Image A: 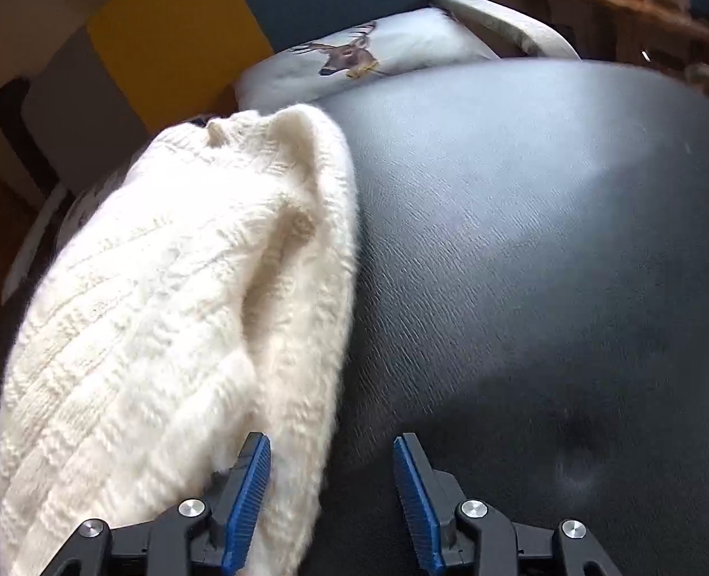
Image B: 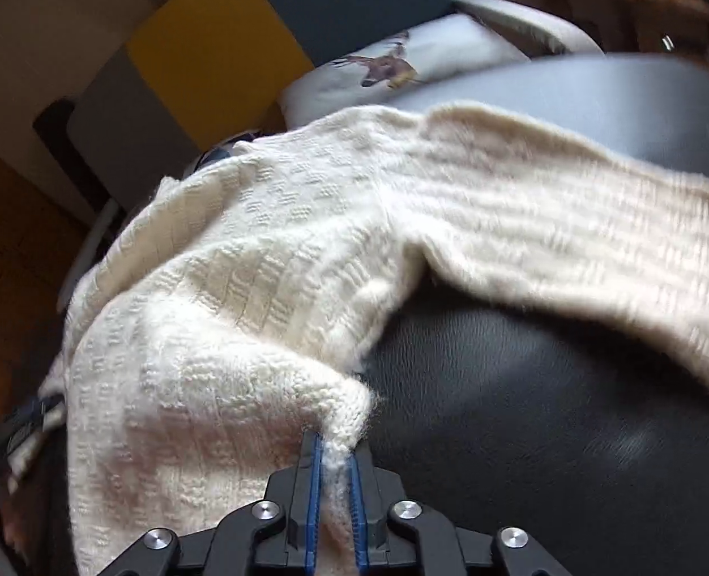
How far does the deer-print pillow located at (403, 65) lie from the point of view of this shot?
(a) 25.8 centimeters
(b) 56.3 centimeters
b
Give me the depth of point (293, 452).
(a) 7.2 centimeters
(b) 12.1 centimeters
b
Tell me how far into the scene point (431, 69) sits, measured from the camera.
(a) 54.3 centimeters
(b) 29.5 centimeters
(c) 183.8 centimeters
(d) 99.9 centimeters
a
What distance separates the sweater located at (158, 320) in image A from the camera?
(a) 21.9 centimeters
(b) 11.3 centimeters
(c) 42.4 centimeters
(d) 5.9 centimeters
b
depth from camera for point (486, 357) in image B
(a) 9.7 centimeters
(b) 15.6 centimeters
b
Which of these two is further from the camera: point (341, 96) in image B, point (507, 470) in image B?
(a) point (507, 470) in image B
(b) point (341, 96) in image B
b
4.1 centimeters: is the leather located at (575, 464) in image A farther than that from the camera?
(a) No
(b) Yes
b
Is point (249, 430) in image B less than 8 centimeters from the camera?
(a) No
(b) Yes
a
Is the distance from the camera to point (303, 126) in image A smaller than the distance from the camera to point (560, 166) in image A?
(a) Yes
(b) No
b
